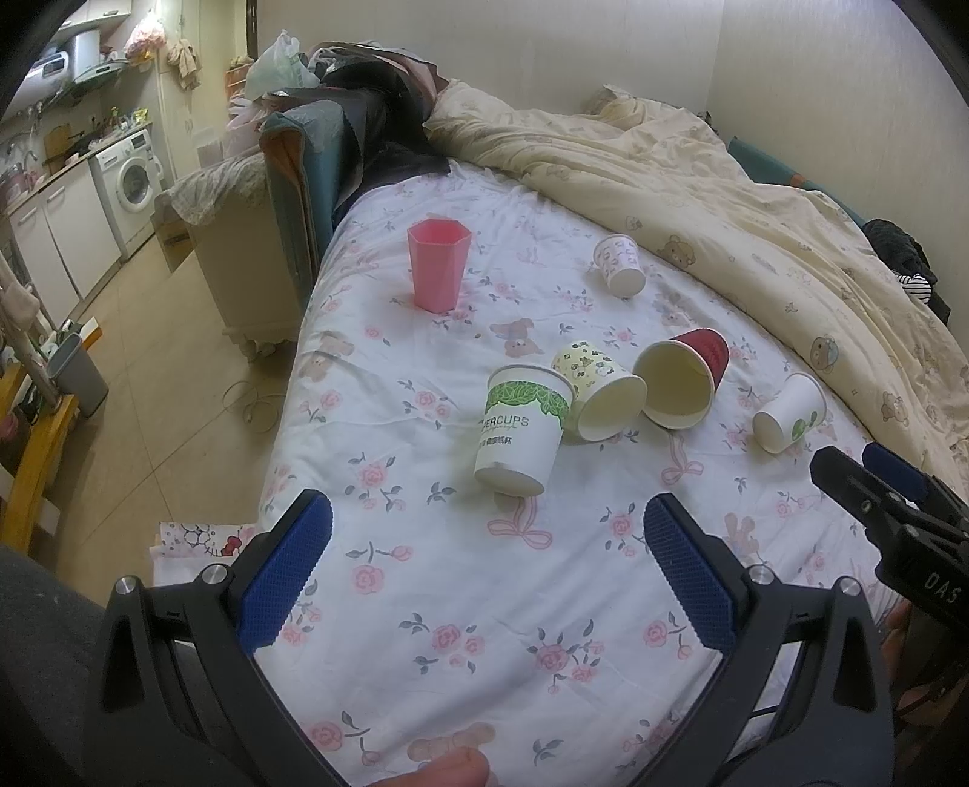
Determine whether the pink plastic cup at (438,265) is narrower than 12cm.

yes

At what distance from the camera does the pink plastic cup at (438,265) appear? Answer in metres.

approximately 0.372m

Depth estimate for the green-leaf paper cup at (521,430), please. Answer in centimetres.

approximately 25.2cm

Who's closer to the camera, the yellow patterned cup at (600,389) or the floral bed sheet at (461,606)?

the floral bed sheet

